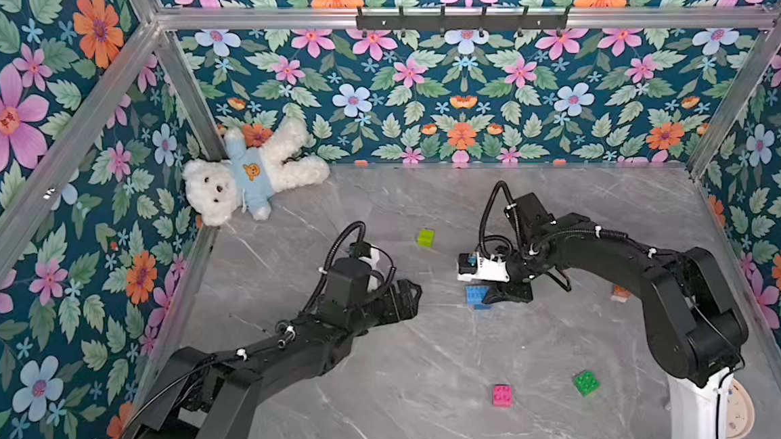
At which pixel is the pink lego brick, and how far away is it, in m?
(501, 393), 0.859 m
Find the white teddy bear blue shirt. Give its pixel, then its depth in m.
(249, 176), 1.097 m
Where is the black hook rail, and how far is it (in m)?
(369, 19), 0.930 m
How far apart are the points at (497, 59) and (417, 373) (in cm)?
65.0
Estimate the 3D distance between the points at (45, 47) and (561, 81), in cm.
92.2
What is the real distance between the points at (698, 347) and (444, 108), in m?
0.763
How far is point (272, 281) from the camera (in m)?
1.024
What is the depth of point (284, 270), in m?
1.038
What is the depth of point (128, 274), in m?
0.914
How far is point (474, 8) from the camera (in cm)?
94.7
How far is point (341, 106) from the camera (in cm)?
112.7
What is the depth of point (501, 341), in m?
0.942
